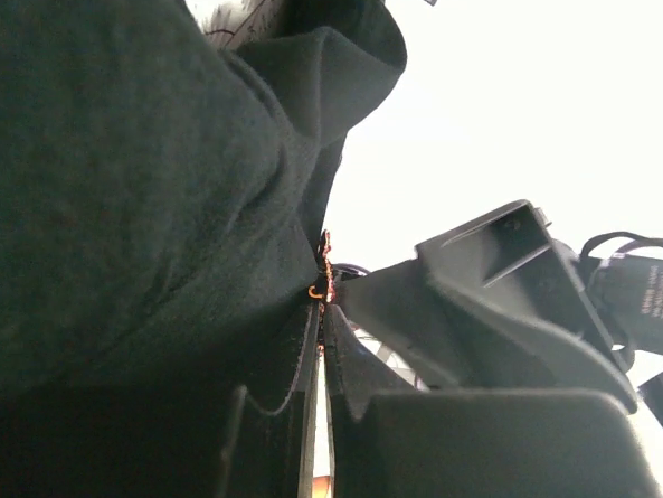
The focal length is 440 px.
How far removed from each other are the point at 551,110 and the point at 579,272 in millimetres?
542

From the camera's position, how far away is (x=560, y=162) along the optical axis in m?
0.768

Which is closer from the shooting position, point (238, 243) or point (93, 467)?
point (93, 467)

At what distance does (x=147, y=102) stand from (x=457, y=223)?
2.833 feet

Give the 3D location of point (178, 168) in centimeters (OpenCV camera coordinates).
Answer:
(-3.0, -1.6, 8.4)

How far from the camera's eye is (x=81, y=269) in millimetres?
67

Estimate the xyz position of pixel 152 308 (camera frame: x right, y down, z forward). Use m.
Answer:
(-0.035, 0.012, 0.086)

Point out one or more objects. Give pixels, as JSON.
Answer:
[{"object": "brooch", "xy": [327, 270]}]

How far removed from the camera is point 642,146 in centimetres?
72.0

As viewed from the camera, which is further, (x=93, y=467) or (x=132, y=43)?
(x=132, y=43)

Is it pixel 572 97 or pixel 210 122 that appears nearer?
pixel 210 122

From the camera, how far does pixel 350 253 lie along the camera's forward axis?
1.012 meters

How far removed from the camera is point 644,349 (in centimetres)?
25.2

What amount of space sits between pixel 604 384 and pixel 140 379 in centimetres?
18.0

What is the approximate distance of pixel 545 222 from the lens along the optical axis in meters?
0.198

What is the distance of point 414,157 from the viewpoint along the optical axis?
823mm

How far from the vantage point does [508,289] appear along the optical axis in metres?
0.178

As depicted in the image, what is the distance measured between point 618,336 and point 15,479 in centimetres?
29.7
